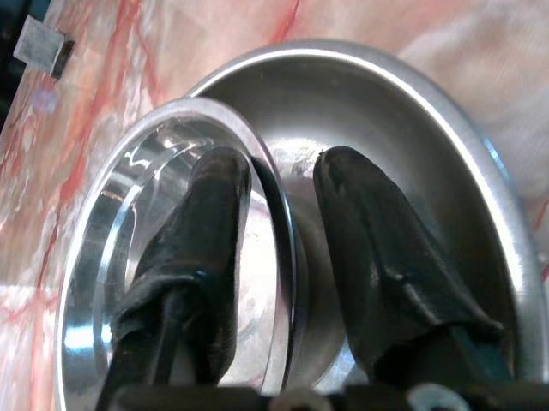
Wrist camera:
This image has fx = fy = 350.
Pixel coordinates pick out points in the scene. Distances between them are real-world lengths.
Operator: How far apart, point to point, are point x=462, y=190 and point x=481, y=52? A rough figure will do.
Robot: 6 centimetres
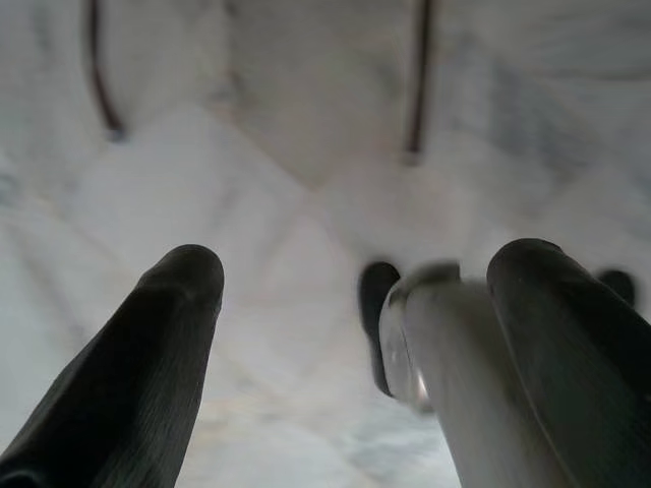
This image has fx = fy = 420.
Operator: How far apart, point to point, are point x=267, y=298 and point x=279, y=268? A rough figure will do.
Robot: 5 centimetres
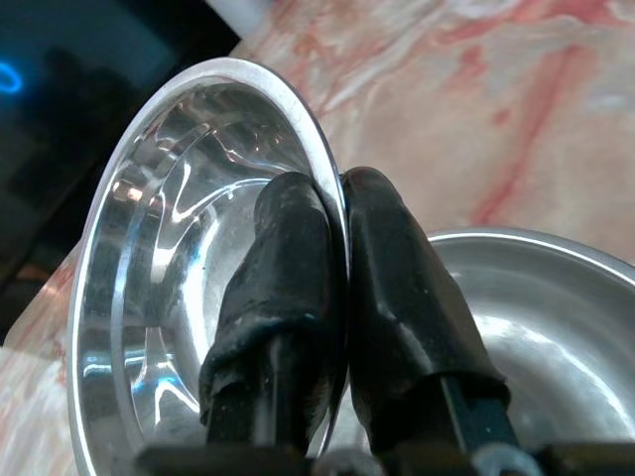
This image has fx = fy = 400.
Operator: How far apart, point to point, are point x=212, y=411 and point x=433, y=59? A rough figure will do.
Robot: 34 centimetres
